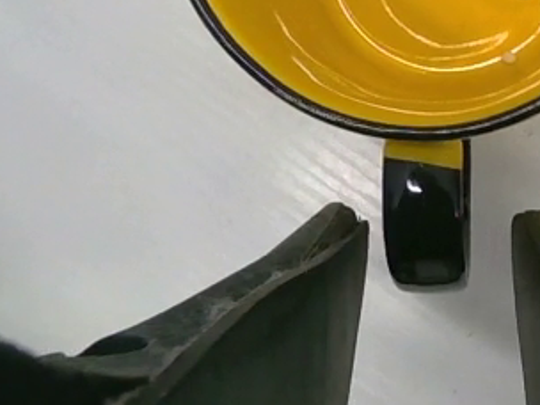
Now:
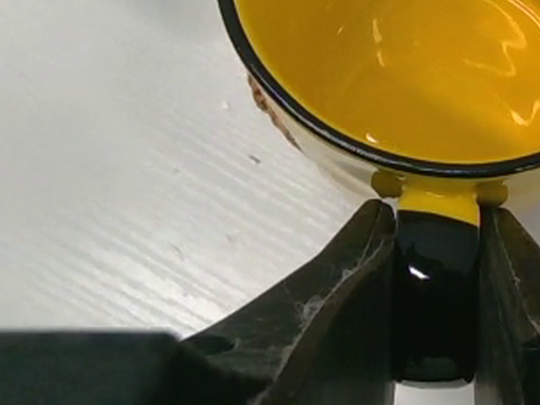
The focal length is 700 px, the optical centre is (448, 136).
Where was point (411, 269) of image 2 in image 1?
moved
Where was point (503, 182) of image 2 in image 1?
moved
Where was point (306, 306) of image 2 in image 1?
on the gripper
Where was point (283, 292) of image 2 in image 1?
on the gripper
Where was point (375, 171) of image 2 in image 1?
moved
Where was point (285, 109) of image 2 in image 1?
moved
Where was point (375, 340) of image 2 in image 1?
on the gripper
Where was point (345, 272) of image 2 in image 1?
on the gripper
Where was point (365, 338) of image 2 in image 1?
on the gripper
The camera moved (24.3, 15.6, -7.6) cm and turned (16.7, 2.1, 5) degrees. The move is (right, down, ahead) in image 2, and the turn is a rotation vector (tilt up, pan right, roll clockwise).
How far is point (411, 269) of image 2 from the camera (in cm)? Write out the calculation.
In image 1: it moved, so can't triangulate
Depth by eye ~ 12.0 cm
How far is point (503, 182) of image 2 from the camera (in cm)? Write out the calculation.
In image 1: it moved, so can't triangulate
Depth by eye ~ 12.3 cm
